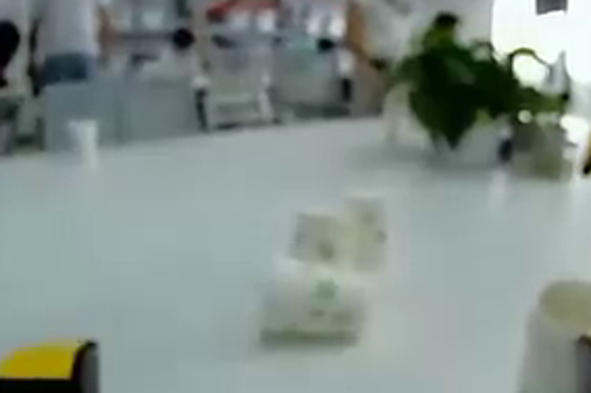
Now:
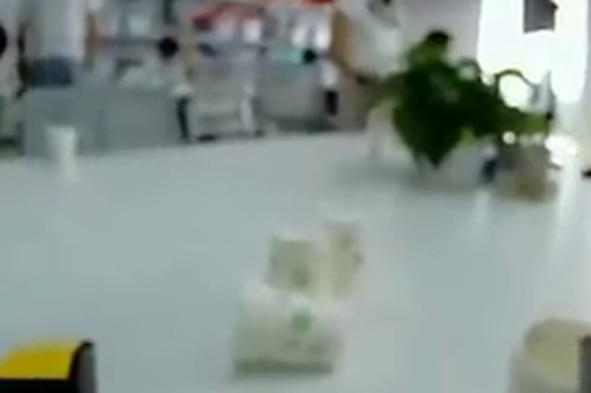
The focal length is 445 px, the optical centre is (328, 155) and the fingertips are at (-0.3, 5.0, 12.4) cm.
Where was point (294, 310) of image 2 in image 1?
[319, 282]
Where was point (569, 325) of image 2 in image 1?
[586, 287]
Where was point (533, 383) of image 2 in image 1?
[551, 343]
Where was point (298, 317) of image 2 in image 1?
[323, 288]
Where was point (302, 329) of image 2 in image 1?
[327, 300]
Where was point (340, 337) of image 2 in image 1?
[363, 308]
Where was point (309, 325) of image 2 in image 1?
[333, 296]
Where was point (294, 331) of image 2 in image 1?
[319, 302]
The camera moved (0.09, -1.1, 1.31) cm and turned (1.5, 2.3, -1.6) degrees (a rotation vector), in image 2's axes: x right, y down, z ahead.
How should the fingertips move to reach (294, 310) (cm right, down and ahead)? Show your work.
Same point in image 1: (319, 282)
Lens distortion: too large to triangulate
Depth by eye ≈ 32.8 cm
Right of the camera ≈ -2.6 cm
Down from the camera ≈ 12.0 cm
From the fingertips = (right, down, depth) - fingertips = (-2.6, 12.0, 32.8) - (-0.3, 5.0, 12.4) = (-2.3, 7.0, 20.4) cm
Between the fingers? no
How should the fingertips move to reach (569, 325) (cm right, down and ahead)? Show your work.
Same point in image 1: (586, 287)
Lens distortion: too large to triangulate
Depth by eye ≈ 23.9 cm
Right of the camera ≈ 15.4 cm
Down from the camera ≈ 10.8 cm
From the fingertips = (right, down, depth) - fingertips = (15.4, 10.8, 23.9) - (-0.3, 5.0, 12.4) = (15.7, 5.8, 11.5) cm
Between the fingers? no
